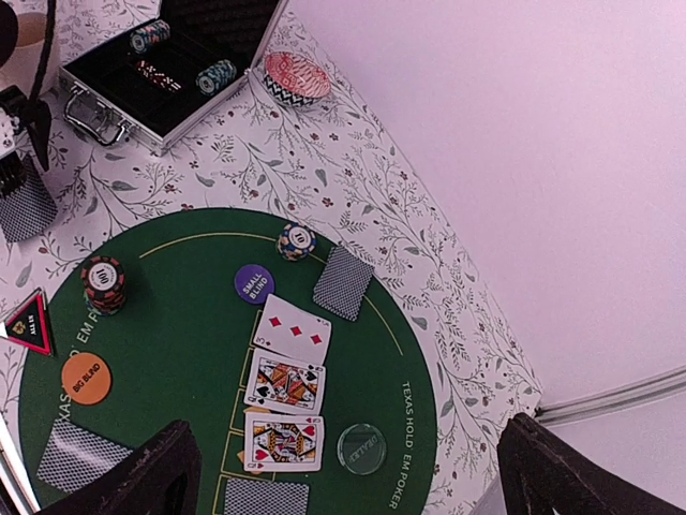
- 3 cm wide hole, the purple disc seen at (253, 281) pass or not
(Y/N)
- N
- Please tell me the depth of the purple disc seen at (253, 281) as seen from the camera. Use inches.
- approx. 15.7 in
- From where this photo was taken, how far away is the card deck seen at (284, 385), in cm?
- approx. 36.3 cm
